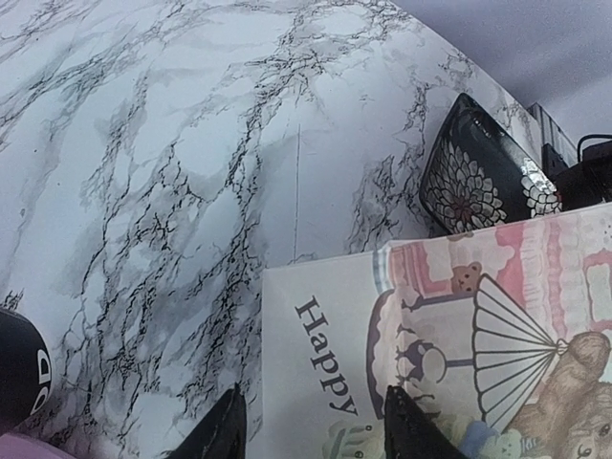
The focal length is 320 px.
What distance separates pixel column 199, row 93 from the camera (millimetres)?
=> Roughly 234 millimetres.
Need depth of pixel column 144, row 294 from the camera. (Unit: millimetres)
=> Roughly 177 millimetres.
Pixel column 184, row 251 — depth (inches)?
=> Roughly 7.6 inches.
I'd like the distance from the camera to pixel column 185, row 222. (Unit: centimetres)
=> Roughly 20.0 centimetres.
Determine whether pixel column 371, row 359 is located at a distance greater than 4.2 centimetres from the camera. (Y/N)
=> Y.
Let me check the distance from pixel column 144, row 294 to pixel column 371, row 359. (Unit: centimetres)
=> Roughly 14.4 centimetres.
